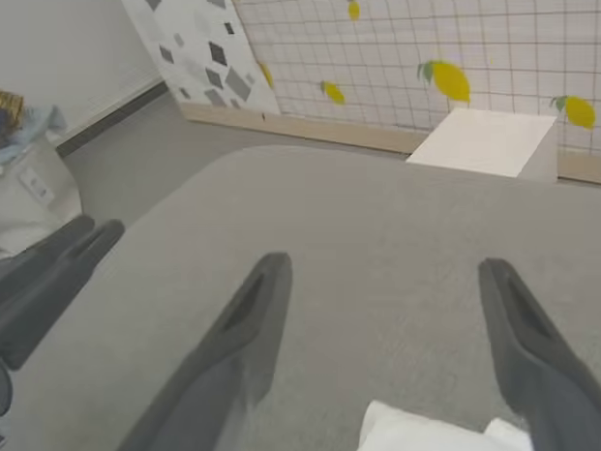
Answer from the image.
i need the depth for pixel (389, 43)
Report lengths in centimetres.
99.7 centimetres

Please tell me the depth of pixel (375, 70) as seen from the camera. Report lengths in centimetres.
107.5 centimetres

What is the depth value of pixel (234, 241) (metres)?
0.486 metres

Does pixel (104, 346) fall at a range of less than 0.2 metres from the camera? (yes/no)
no

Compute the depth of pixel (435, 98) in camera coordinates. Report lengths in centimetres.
100.9 centimetres

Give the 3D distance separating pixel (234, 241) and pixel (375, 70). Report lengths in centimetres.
73.5 centimetres

